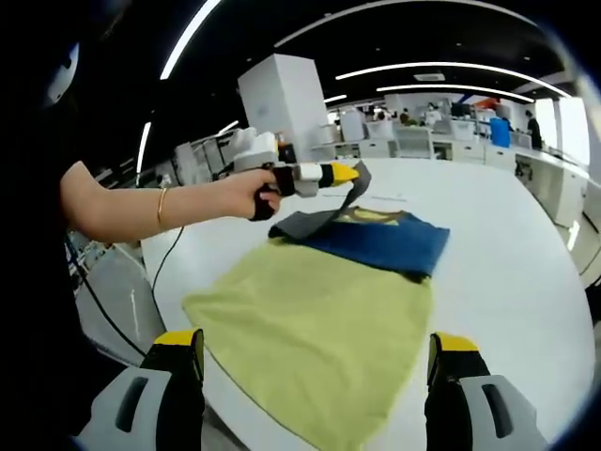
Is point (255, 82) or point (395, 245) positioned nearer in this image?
point (395, 245)

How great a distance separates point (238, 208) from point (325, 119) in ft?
11.717

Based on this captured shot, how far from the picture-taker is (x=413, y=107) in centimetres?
473.1

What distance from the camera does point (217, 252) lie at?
0.464 metres

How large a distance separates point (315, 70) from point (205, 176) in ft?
13.373

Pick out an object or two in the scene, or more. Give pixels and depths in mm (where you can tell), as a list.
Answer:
- yellow-green template [318,329]: 221 mm
- white table [512,254]
- blue garment [385,241]: 329 mm

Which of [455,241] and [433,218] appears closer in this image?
[455,241]

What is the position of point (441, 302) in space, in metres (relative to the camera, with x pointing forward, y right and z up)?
(0.203, 0.162, -0.075)

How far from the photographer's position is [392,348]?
17.5 centimetres

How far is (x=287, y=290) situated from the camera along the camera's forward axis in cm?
29.1

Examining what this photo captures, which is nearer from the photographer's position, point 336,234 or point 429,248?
point 429,248

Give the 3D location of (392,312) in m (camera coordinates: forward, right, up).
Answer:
(0.214, 0.097, -0.084)

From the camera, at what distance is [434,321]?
0.603ft

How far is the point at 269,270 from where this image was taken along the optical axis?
13.62 inches

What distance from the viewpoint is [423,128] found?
165.4 cm

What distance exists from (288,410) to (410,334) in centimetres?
14.9

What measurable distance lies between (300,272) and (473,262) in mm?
286

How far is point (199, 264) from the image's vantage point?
0.432m
